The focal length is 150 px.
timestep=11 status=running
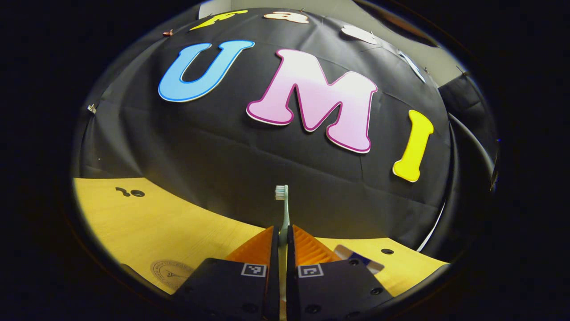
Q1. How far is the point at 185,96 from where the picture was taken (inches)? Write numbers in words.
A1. Twelve inches

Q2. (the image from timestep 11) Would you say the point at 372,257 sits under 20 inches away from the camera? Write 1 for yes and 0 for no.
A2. 1

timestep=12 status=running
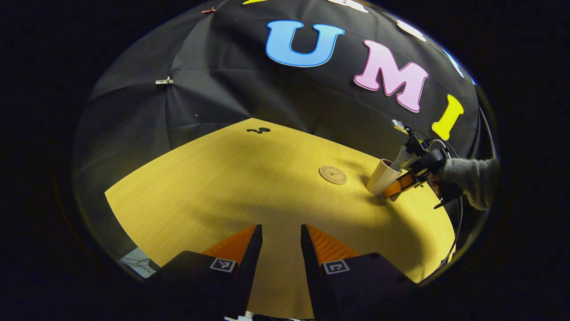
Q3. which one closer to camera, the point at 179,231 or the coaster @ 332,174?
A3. The point at 179,231

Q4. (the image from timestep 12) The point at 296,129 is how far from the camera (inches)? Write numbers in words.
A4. Twenty-nine inches

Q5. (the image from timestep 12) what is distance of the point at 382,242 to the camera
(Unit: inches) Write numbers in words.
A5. Eight inches

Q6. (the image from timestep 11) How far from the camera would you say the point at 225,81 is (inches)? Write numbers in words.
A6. Twelve inches

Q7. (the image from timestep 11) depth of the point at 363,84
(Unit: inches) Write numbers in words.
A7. Thirteen inches

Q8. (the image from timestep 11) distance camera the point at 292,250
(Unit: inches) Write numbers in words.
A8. Three inches

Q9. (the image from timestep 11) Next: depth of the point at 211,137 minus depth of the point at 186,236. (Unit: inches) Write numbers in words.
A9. Five inches

